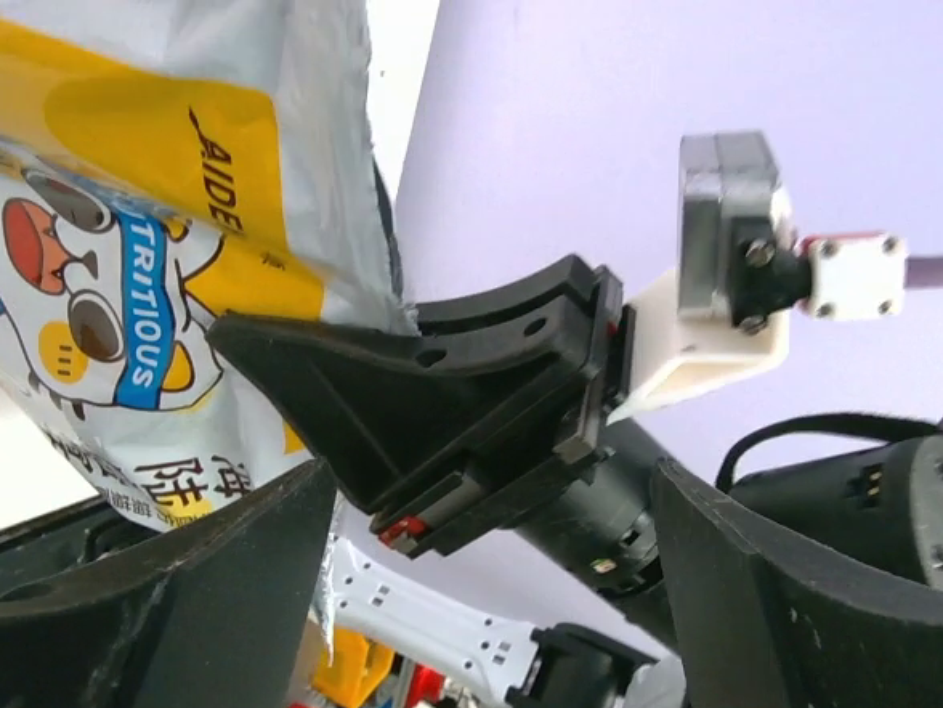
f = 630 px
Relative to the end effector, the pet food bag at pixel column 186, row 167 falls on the left.
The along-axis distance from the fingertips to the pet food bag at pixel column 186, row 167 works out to 6 centimeters.
